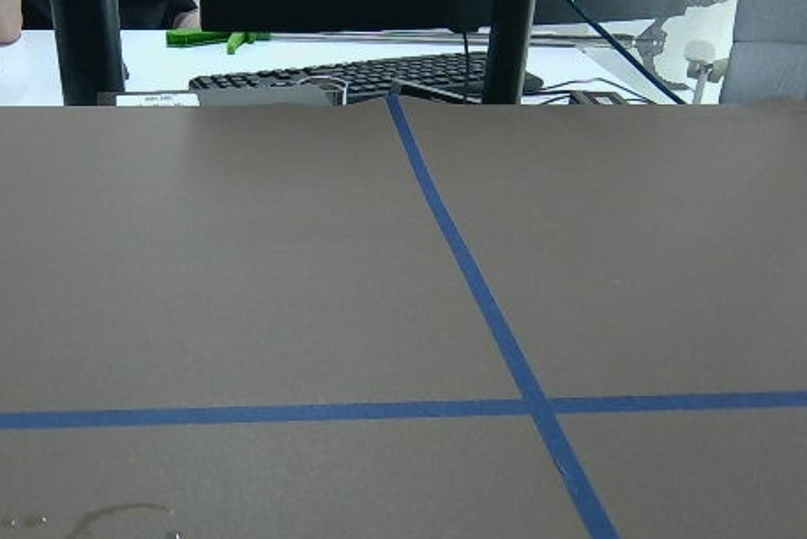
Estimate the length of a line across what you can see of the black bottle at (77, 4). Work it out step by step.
Real size ≈ 6.8 cm
Edge pixels: (52, 7), (117, 0)
Apparent size = √((117 - 52)² + (7 - 0)²) = 65 px
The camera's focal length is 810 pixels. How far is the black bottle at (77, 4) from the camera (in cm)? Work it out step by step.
Depth = focal length × real size / apparent size = 810 × 6.8 / 65 = 84.7 cm
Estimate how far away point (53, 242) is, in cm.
47.0
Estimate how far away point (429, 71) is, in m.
1.058
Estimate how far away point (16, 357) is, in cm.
37.3
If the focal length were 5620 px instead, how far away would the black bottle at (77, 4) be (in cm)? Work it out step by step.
Depth = focal length × real size / apparent size = 5620 × 6.8 / 65 = 587.9 cm
